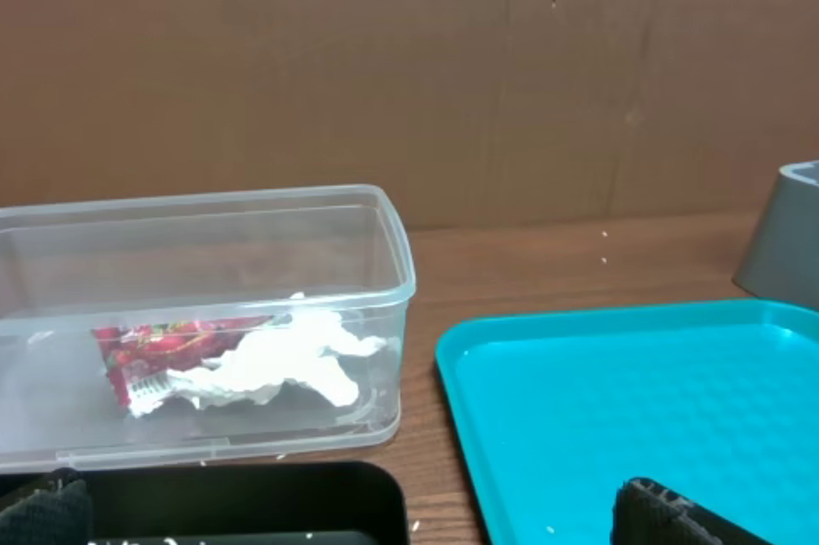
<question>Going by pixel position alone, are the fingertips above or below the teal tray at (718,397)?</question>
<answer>In the 2D image, the fingertips are below the teal tray at (718,397).</answer>
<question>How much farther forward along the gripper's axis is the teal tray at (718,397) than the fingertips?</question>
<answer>The teal tray at (718,397): 8.8 in.</answer>
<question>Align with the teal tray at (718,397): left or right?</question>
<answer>Hmm, right.</answer>
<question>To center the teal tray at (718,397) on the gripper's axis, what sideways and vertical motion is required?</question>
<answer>It's 9.4 in to the right and 5.5 in down in the gripper's frame.</answer>
